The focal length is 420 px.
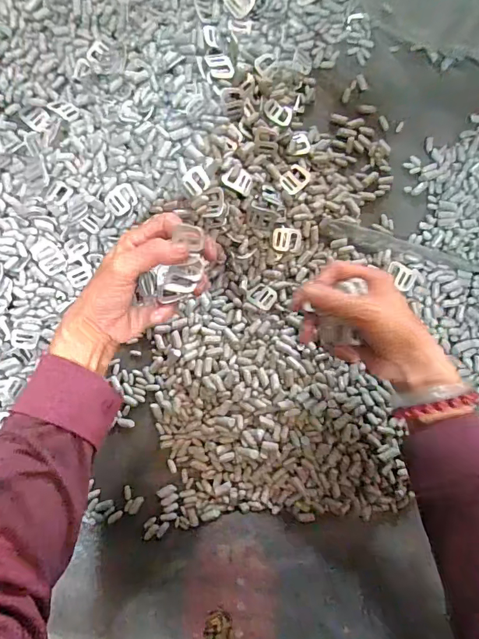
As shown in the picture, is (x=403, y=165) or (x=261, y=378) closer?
(x=261, y=378)

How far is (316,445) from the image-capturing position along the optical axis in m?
0.447

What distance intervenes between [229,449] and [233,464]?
23mm

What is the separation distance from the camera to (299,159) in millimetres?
478

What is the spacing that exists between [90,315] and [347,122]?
1.247ft

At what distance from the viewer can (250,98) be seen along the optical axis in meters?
0.460

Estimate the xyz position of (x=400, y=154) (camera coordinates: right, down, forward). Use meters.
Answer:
(0.193, -0.198, 0.510)

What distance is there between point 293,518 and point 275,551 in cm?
3.9

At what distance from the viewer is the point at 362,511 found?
18.57 inches

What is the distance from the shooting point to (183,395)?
1.554 feet

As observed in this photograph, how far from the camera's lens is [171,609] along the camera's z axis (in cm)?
44.5

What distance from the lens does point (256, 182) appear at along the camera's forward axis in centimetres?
46.1

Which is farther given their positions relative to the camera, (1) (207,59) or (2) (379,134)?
(2) (379,134)

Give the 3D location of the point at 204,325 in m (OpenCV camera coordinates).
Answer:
(-0.039, 0.007, 0.482)

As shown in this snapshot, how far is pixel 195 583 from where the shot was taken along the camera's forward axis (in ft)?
1.480

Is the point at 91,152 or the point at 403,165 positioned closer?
the point at 91,152

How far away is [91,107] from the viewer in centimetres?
48.4

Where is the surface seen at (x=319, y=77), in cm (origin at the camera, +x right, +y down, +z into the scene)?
(9.6, -29.3, 51.3)

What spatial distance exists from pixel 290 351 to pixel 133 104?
0.313m

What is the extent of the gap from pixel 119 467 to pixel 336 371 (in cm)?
26.7

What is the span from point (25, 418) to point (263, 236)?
299mm
